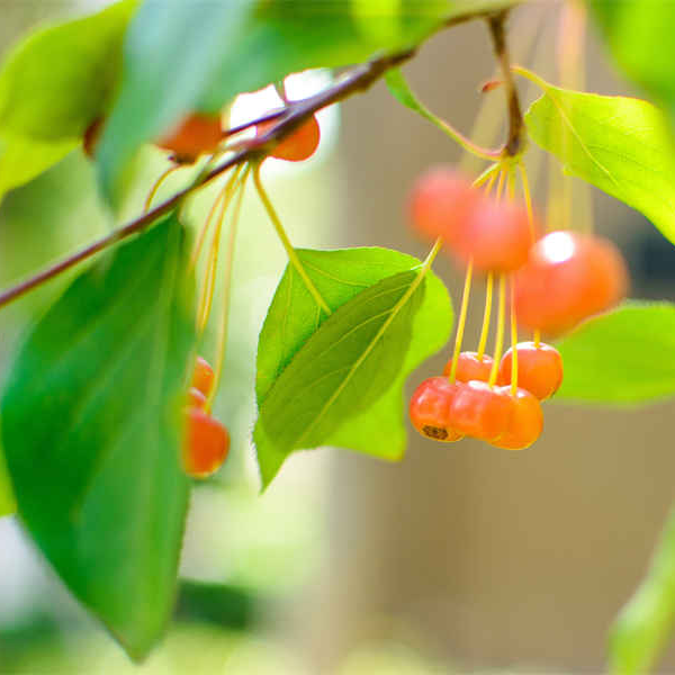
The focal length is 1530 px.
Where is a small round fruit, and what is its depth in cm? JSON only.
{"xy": [568, 281], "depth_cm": 16.9}
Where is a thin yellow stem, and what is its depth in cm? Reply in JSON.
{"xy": [225, 297], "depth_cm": 21.6}
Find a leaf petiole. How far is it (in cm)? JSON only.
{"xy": [287, 242], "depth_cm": 21.1}
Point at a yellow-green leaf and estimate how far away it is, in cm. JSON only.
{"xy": [666, 353], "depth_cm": 28.0}
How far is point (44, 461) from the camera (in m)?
0.177
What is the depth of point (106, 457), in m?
0.174
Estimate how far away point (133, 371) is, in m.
0.178
